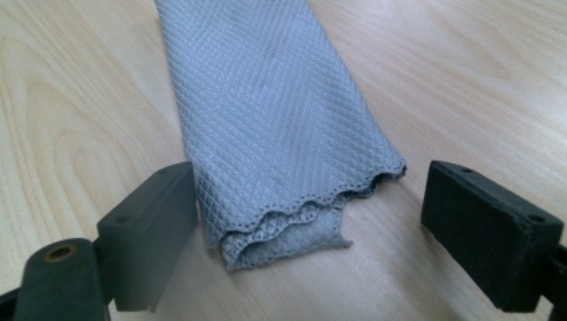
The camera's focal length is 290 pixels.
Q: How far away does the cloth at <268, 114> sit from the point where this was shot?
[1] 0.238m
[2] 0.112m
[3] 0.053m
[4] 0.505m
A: [2]
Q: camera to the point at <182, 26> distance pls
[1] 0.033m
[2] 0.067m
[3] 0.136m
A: [3]
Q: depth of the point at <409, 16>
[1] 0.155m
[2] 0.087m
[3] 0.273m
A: [1]
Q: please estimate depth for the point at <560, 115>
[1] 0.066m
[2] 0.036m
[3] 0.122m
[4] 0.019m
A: [3]
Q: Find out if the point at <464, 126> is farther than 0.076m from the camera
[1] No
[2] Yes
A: [2]
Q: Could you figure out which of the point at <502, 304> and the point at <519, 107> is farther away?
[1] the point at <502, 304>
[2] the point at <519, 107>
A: [2]
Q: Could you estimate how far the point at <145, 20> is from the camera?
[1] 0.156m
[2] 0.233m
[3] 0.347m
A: [1]
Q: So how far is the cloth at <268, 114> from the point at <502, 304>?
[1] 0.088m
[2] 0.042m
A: [1]
